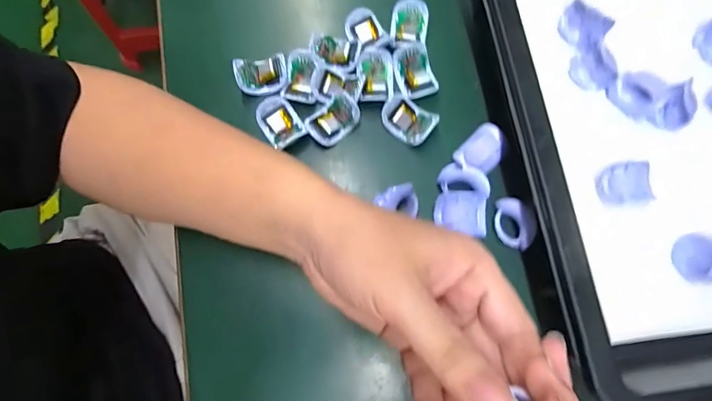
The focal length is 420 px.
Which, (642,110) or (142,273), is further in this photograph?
(142,273)

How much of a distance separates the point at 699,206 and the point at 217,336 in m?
0.45

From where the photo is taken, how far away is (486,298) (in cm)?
21.4

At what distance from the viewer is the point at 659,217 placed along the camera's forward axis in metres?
0.33

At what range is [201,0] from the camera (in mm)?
821

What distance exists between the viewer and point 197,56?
909 mm

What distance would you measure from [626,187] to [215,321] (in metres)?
0.39

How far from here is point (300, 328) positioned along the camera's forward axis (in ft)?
1.47

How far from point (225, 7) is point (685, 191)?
0.83 m

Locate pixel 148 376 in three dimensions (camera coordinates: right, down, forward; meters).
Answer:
(-0.186, 0.158, 0.378)

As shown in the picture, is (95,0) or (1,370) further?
(95,0)

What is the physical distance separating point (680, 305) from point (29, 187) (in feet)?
1.54

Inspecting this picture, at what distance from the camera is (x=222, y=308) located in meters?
0.44

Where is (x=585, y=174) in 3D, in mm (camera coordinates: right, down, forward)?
(188, -21, 342)

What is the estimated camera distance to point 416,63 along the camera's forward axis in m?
0.34

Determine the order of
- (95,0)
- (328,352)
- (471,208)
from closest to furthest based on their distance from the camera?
1. (471,208)
2. (328,352)
3. (95,0)

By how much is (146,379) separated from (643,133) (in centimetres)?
47.6

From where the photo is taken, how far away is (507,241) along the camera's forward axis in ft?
1.01

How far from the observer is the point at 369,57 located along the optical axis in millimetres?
342

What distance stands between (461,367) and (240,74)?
274mm

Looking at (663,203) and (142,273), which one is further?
(142,273)

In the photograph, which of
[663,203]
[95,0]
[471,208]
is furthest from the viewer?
[95,0]

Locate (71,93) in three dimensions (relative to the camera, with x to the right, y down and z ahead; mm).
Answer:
(-194, -73, 281)
